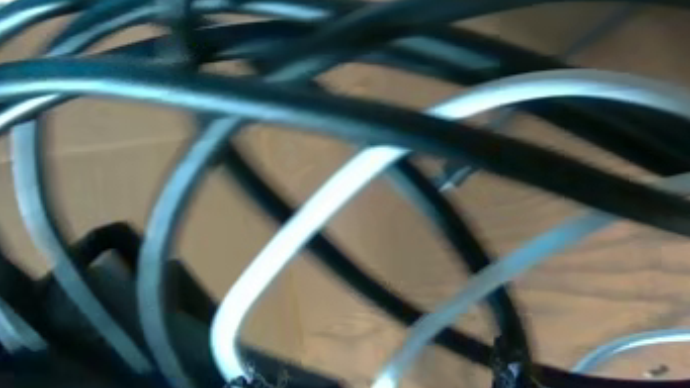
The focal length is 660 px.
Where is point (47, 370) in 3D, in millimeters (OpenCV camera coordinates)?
(-62, 37, 138)

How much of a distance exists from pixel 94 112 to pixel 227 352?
924 mm

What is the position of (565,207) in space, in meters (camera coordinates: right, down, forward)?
(0.092, 0.005, 0.272)

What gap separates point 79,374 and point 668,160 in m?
0.117

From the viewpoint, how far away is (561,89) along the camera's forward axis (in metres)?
0.088

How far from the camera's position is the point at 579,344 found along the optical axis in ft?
0.911

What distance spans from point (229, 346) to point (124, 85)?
1.99 inches

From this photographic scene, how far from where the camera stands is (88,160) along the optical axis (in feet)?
3.121

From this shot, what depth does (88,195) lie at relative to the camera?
3.095 ft

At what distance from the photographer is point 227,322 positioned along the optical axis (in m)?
0.116

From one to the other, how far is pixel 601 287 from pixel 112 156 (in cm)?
83.3

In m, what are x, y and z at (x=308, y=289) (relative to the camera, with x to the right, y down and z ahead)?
(-0.047, 0.125, 0.858)

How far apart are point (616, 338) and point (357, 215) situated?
354 millimetres

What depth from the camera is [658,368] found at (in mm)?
231

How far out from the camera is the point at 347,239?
635 mm

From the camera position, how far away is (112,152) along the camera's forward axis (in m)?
0.960

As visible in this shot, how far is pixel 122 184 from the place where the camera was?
3.133 ft

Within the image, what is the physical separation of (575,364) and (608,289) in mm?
46
